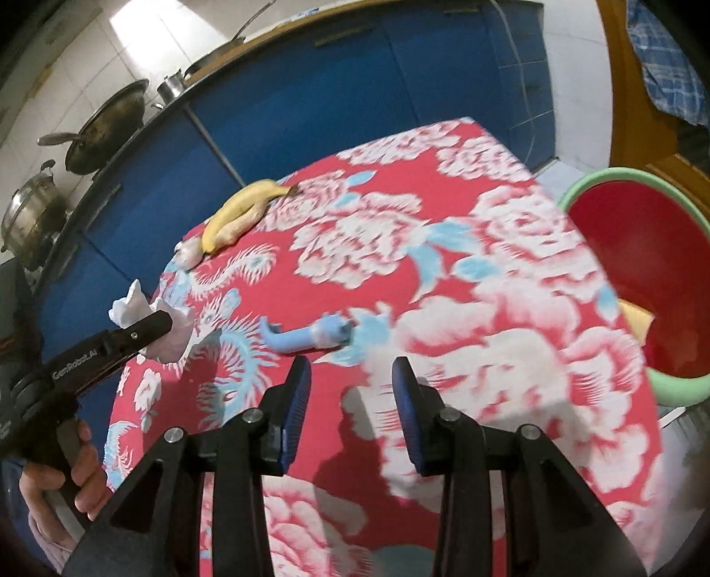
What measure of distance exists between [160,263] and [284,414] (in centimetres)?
66.1

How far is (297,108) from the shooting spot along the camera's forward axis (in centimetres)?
47.7

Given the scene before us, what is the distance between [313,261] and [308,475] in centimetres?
17.6

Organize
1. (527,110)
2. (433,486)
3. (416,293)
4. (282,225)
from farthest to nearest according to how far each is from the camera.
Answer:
(527,110) > (282,225) > (416,293) > (433,486)

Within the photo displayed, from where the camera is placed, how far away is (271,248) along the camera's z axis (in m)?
0.289

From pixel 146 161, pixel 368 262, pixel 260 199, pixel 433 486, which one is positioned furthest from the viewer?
pixel 146 161

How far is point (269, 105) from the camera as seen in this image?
0.449 m

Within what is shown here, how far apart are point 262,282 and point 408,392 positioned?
204 millimetres

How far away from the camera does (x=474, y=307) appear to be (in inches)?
6.15

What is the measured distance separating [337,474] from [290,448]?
0.248 feet

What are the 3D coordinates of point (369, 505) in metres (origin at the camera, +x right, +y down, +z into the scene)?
(0.008, 0.111, 0.112)

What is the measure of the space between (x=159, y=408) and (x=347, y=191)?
319mm

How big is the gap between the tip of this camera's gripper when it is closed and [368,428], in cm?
4.1

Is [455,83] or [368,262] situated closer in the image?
[368,262]

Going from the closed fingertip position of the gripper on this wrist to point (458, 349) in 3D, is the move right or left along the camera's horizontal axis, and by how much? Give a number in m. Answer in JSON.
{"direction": "right", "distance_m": 0.059}

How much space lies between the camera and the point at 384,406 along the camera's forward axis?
14.4cm

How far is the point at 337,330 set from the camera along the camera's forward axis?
17.0cm

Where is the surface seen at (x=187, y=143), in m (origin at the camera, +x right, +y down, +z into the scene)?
(-0.343, -0.311, 0.423)

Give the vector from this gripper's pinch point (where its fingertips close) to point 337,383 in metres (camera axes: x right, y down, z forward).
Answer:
(-0.011, 0.019, 0.035)

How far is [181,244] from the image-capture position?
34.3 centimetres

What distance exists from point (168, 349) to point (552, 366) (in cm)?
26.7

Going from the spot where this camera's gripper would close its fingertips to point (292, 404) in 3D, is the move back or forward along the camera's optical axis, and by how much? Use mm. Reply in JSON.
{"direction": "back", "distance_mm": 41}

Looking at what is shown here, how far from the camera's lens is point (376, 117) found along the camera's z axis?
0.559 m

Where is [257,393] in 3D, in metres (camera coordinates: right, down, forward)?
(-0.070, 0.073, 0.182)

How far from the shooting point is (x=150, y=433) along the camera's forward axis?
0.200 m
